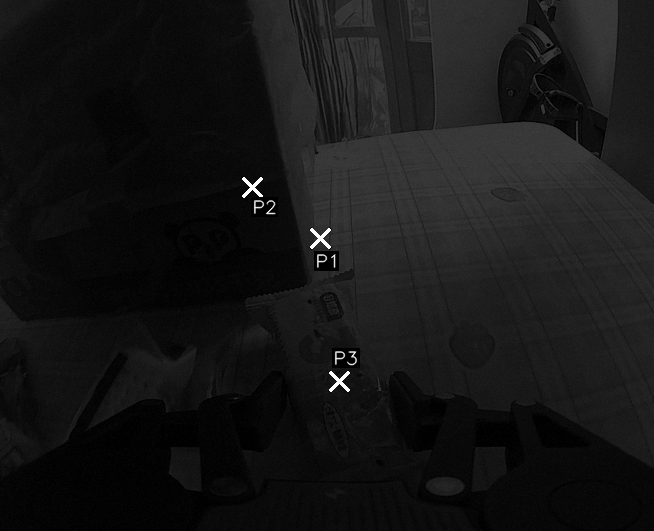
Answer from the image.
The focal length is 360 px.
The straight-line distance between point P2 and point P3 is 107 mm.
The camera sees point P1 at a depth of 276 mm.
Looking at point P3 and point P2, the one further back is point P2.
